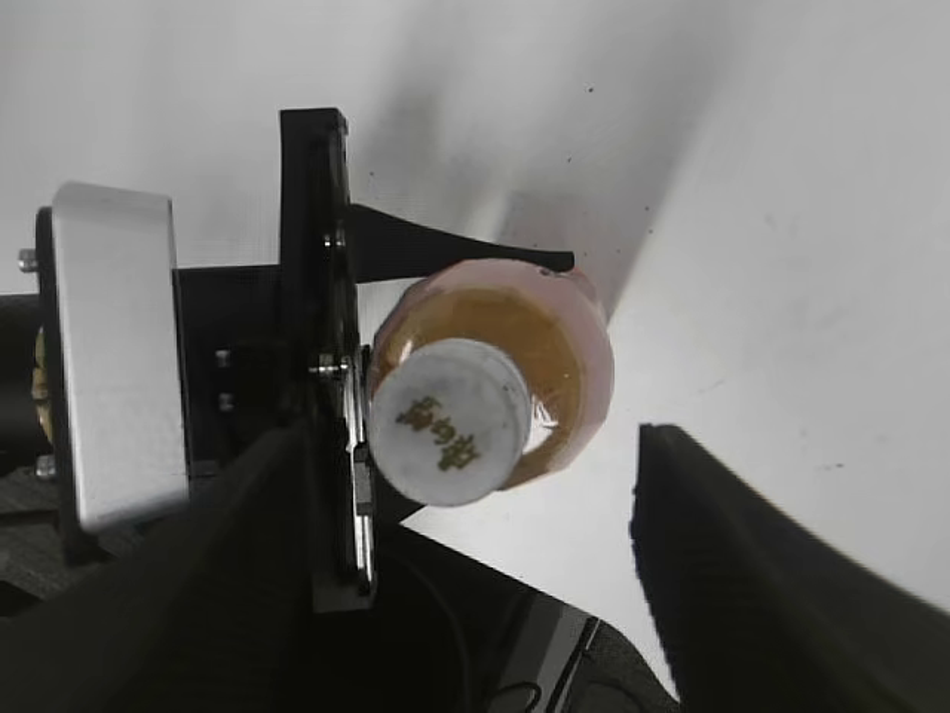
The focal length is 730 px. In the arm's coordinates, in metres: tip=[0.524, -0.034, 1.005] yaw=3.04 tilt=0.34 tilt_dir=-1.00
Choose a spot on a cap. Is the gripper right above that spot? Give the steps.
Cap: pixel (449, 424)
Spot straight below the gripper: (471, 482)
Gap right in the image ≈ -0.003 m
Gap up in the image ≈ 0.010 m
Image right, in the arm's axes = (cos(yaw), sin(yaw)) = (cos(3.04), sin(3.04)) = (-0.995, 0.101)
Image up, in the arm's axes = (-sin(yaw), cos(yaw)) = (-0.101, -0.995)
Move = gap right × image right + gap up × image up = -0.003 × (-0.995, 0.101) + 0.010 × (-0.101, -0.995) = (0.002, -0.010) m
New position = tip + move = (0.524, -0.034) + (0.002, -0.010) = (0.526, -0.044) m
Distance to move = √(0.002² + (-0.010)²) = 0.010 m
Lined up (within 0.02 m)? 0.010 < 0.02, so yes
